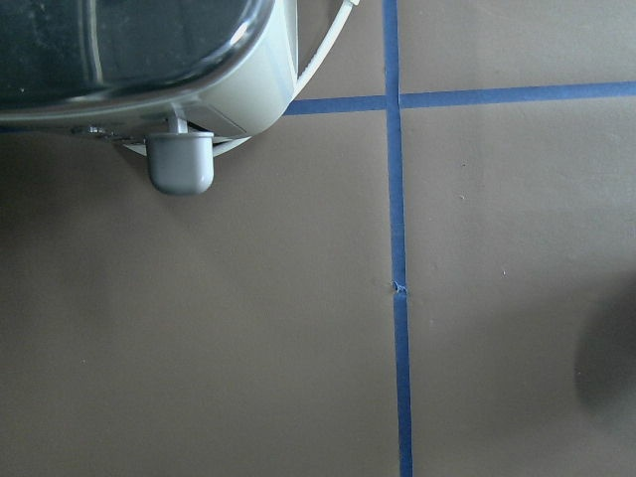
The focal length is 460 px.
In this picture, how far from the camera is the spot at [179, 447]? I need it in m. 0.354 m.
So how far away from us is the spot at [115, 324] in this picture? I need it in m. 0.341 m.
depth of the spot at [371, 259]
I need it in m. 0.337 m.
